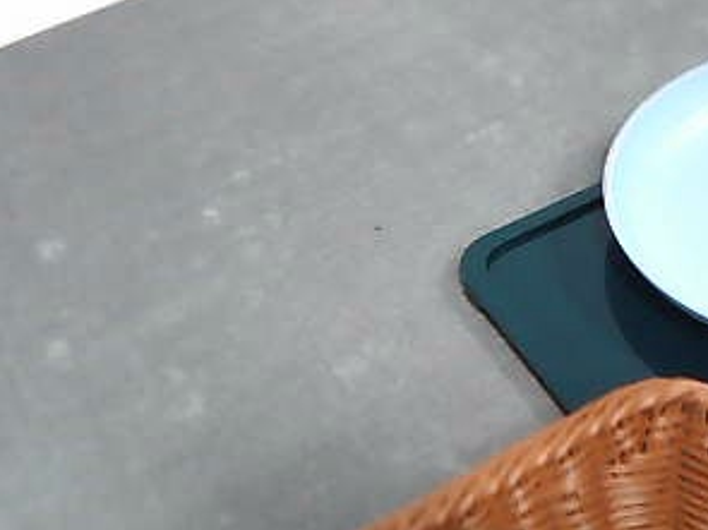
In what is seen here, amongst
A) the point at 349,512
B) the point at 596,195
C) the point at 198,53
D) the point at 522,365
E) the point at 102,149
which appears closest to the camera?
the point at 349,512

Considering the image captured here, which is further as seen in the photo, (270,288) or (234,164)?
(234,164)

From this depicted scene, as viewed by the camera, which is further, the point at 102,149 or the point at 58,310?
the point at 102,149

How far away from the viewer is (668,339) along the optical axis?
0.468 metres

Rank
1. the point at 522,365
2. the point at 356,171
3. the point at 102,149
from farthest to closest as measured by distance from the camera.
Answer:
1. the point at 102,149
2. the point at 356,171
3. the point at 522,365

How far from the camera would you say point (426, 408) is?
473 millimetres

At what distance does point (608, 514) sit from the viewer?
0.380m

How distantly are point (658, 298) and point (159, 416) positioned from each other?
0.232 metres

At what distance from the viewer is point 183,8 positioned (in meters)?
0.743

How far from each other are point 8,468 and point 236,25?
1.100 feet

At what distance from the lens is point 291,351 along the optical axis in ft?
1.686

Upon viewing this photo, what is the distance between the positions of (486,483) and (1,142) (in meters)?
0.421

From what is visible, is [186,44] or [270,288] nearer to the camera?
[270,288]

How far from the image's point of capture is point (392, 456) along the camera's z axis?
458 millimetres

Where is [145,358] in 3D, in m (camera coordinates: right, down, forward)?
(-0.097, 0.045, 0.528)

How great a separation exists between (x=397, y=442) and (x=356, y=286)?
9.9 cm

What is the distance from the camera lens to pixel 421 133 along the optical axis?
2.006 feet

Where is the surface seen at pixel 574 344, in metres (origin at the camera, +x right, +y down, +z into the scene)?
(0.098, 0.035, 0.476)

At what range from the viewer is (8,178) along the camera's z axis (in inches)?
25.51

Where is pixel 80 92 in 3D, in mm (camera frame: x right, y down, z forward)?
(-160, -101, 697)

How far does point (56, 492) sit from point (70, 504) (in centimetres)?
1.0

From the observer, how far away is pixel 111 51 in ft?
2.373

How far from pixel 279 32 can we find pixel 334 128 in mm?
108
